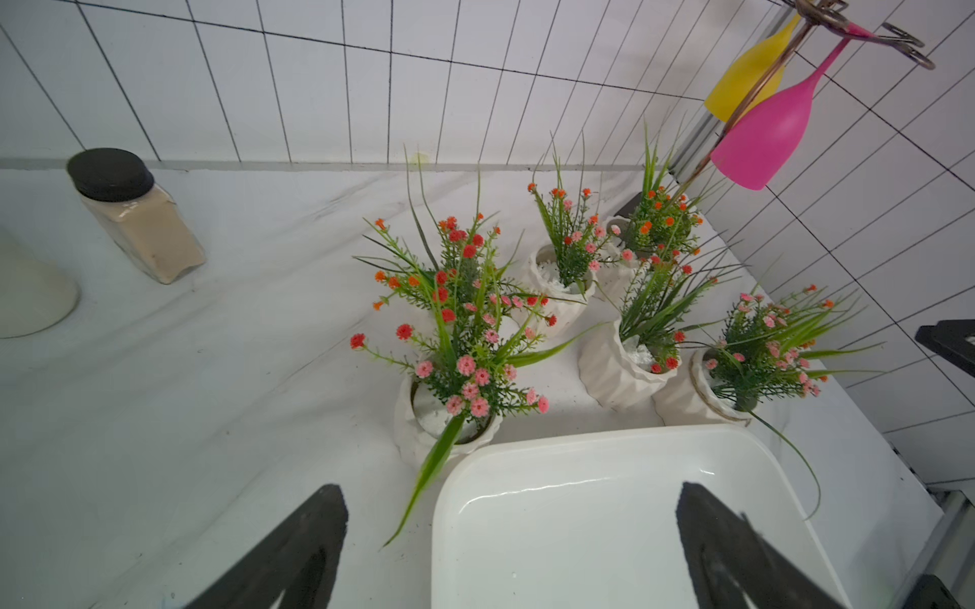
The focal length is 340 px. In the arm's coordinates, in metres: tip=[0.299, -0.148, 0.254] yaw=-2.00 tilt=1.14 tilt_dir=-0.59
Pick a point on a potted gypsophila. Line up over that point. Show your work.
Potted gypsophila: pixel (627, 356)
Where the gripper would land: (407, 551)
Offset right in the image ≈ 0.188 m
Offset up in the image ≈ 0.154 m
Image right, in the arm's axes = (cos(yaw), sin(yaw)) = (cos(-2.00), sin(-2.00)) = (-0.416, -0.909)
Image up, in the arm's axes = (-sin(yaw), cos(yaw)) = (0.909, -0.416)
Move = offset right × image right + offset up × image up = 0.188 × (-0.416, -0.909) + 0.154 × (0.909, -0.416) = (0.062, -0.235) m
New position = tip + move = (0.299, -0.148) + (0.062, -0.235) = (0.361, -0.383) m
Distance to move = √(0.062² + (-0.235)²) = 0.243 m
Lined up to begin with (within 0.02 m)? 0.243 ≥ 0.02, so no
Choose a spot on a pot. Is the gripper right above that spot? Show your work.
Pot: pixel (621, 385)
Where the gripper would land: (407, 551)
Offset right in the image ≈ 0.198 m
Offset up in the image ≈ 0.138 m
Image right, in the arm's axes = (cos(yaw), sin(yaw)) = (cos(-2.00), sin(-2.00)) = (-0.416, -0.909)
Image up, in the arm's axes = (-sin(yaw), cos(yaw)) = (0.909, -0.416)
Move = offset right × image right + offset up × image up = 0.198 × (-0.416, -0.909) + 0.138 × (0.909, -0.416) = (0.043, -0.237) m
New position = tip + move = (0.299, -0.148) + (0.043, -0.237) = (0.342, -0.385) m
Distance to move = √(0.043² + (-0.237)²) = 0.241 m
Lined up (within 0.02 m)? 0.241 ≥ 0.02, so no
